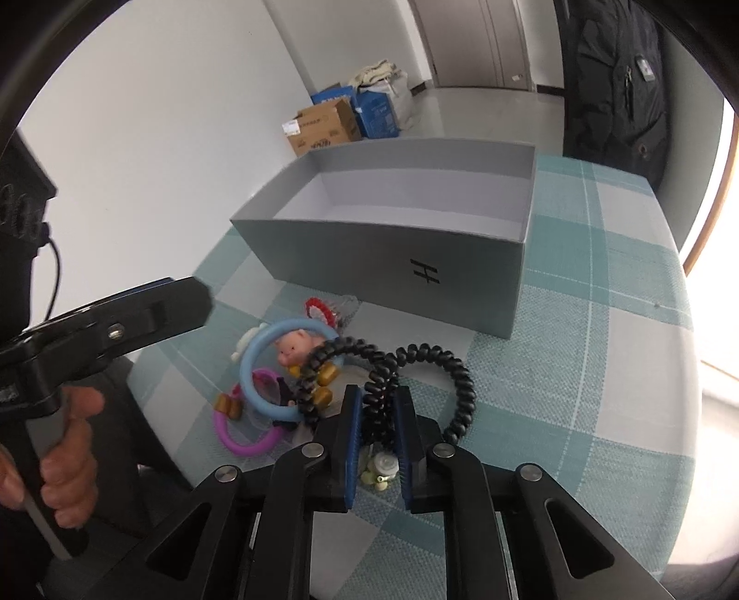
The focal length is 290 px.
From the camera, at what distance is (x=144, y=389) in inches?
7.76

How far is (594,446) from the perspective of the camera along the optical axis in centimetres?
9.1

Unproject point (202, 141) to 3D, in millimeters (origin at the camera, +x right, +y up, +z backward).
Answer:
(-640, 660, -750)

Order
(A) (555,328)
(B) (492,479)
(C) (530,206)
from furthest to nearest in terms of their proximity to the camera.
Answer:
(A) (555,328) → (C) (530,206) → (B) (492,479)

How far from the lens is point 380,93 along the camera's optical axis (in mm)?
1078

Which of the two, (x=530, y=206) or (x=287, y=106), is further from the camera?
(x=287, y=106)

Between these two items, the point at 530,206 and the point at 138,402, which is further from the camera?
the point at 138,402

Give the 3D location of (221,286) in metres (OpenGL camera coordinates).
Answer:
(-0.144, 0.032, -0.237)

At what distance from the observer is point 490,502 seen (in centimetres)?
5.5

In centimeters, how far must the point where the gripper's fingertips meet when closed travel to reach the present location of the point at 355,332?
4.9

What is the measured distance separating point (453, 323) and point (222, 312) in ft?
0.601

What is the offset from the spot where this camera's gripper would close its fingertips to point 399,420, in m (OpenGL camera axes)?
(0.007, 0.002, 0.034)

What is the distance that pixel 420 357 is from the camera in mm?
132

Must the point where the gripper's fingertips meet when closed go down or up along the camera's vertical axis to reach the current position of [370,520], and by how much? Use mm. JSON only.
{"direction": "down", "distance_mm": 53}

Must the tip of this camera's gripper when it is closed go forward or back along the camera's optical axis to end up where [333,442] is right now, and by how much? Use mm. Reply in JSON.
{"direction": "back", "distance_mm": 45}

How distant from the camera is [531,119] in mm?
1141

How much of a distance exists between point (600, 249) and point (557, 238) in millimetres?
33

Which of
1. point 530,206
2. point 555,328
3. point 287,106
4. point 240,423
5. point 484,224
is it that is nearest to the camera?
point 530,206

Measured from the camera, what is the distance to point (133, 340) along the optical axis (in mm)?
69

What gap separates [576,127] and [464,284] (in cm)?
45.6

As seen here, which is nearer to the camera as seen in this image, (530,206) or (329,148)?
(530,206)

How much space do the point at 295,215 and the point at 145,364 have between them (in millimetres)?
212

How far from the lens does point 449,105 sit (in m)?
1.479

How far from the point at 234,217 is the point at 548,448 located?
0.747 ft

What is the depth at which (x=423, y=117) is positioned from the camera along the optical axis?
1407mm

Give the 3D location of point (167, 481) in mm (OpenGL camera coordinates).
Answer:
(-138, -106, -128)
